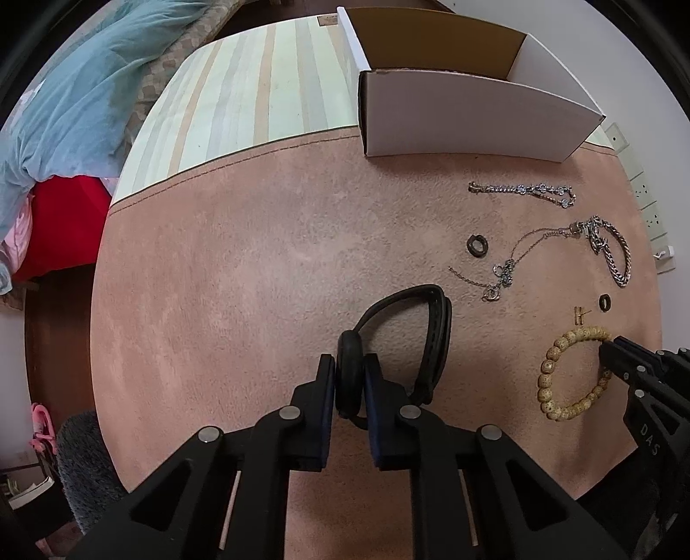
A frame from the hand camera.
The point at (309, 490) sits 12 centimeters from the camera.
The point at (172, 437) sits 13 centimeters from the camera.
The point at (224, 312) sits 14 centimeters from the camera.
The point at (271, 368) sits 14 centimeters from the camera.
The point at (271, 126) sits 17 centimeters from the camera.
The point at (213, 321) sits 14 centimeters from the camera.
